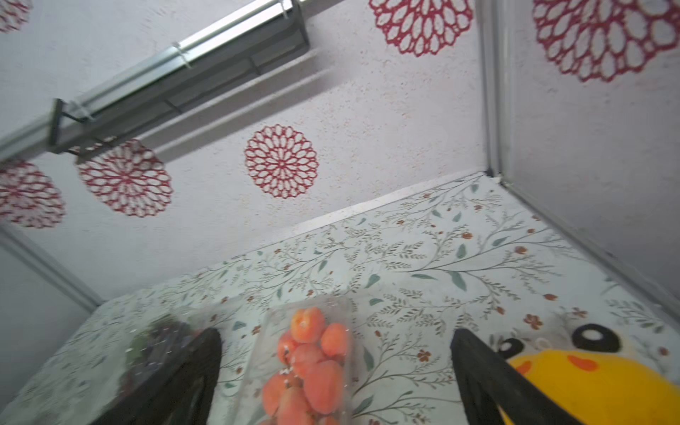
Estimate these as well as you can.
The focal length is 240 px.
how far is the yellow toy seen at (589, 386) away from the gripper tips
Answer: 192 millimeters
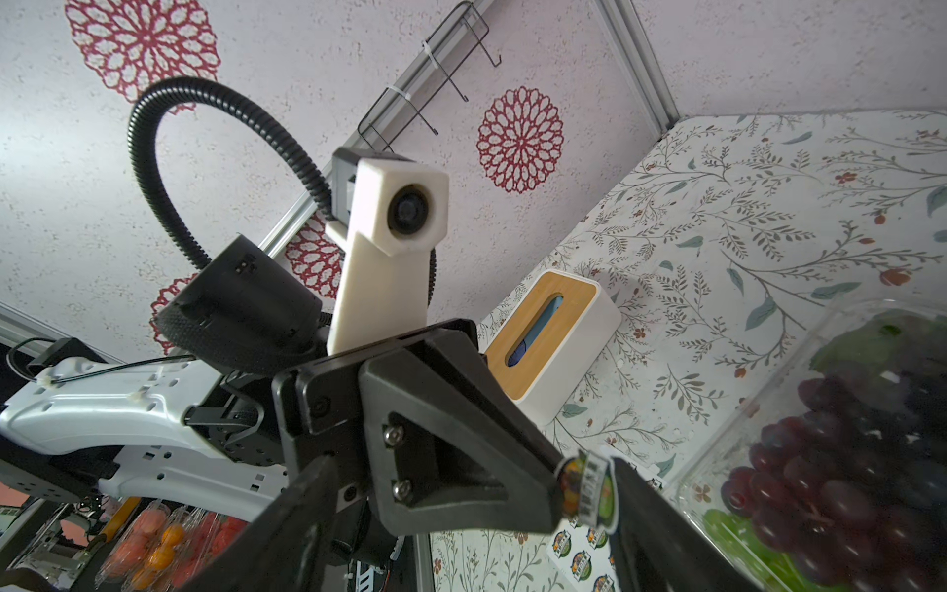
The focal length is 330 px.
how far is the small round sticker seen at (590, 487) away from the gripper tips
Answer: 32 millimeters
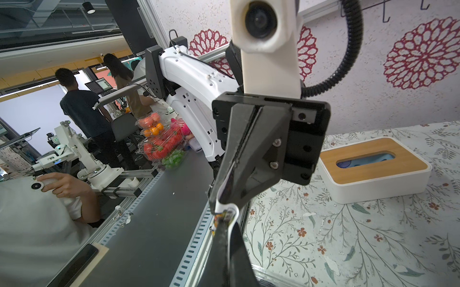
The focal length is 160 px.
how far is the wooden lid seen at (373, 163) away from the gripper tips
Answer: 426 millimeters
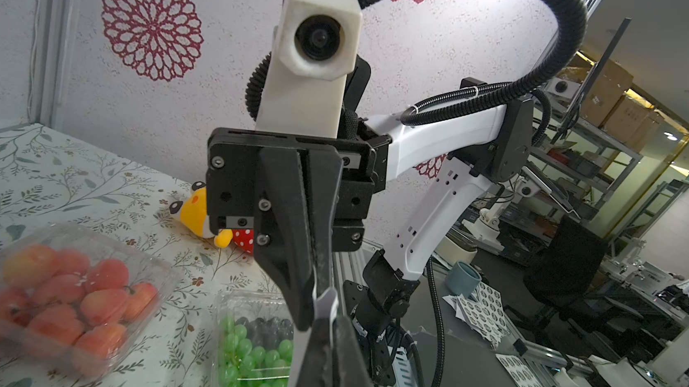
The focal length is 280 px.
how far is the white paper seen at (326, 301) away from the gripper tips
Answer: 10 millimeters
